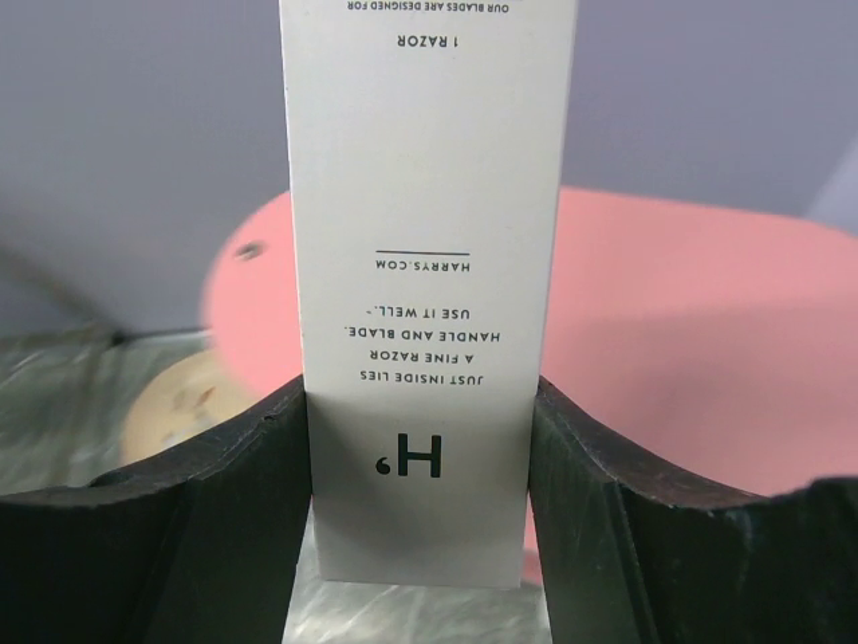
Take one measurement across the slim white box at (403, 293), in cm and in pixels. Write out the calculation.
True span ≈ 5.6 cm
Edges: (299, 293), (546, 293)
Span in the image = 546 - 299 = 247 px
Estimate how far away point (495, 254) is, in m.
0.116
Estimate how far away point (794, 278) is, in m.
0.271
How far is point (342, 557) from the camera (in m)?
0.141
